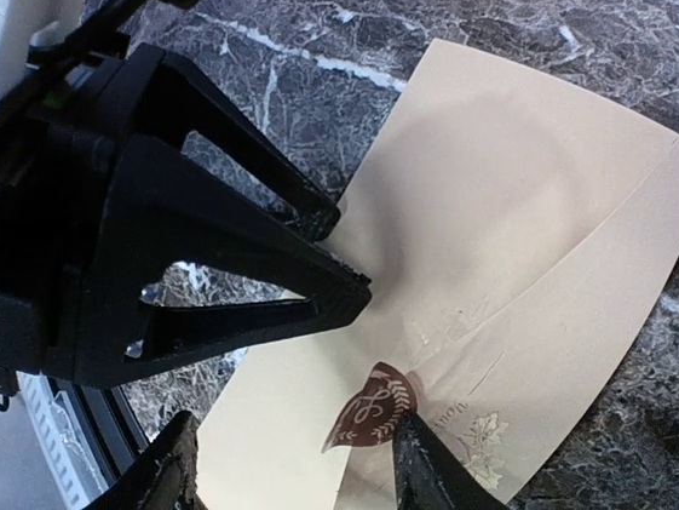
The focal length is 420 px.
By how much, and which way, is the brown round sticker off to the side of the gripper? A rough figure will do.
Roughly 2 centimeters right for the brown round sticker.
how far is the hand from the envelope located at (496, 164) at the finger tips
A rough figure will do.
Close to 10 centimeters.
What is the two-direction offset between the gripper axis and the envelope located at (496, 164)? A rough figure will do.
It's 6 centimeters right and 5 centimeters up.
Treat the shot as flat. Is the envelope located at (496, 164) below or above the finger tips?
The envelope located at (496, 164) appears above the finger tips in the shot.
